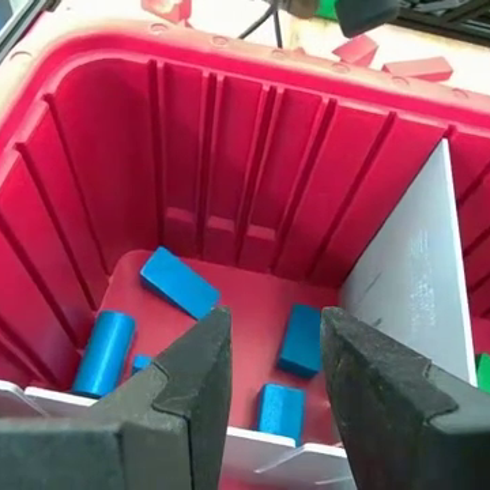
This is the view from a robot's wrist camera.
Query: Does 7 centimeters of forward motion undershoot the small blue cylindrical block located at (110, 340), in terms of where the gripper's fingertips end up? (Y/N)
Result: Y
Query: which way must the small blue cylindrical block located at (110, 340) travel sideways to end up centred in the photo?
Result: Right
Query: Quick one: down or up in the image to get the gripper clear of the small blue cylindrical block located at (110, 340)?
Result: Up
